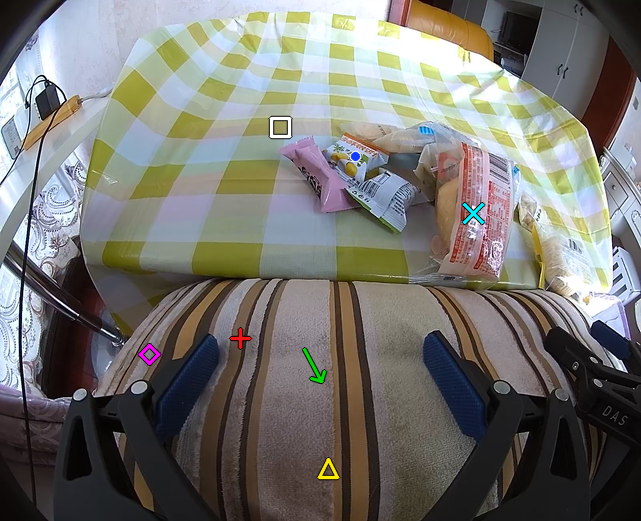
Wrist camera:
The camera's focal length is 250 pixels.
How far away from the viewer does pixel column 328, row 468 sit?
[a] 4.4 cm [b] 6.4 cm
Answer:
[b]
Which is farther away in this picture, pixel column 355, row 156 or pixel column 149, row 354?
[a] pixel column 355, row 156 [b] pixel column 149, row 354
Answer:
[a]
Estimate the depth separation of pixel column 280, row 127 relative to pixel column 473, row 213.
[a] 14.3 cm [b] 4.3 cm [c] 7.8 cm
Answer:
[a]
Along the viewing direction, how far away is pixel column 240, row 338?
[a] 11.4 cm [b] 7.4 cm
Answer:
[a]
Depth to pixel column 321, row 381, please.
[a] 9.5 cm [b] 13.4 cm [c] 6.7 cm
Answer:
[a]
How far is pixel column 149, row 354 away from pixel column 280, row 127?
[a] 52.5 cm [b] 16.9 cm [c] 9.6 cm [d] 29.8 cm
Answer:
[d]
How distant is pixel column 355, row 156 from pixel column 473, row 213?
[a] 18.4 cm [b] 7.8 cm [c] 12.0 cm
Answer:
[c]
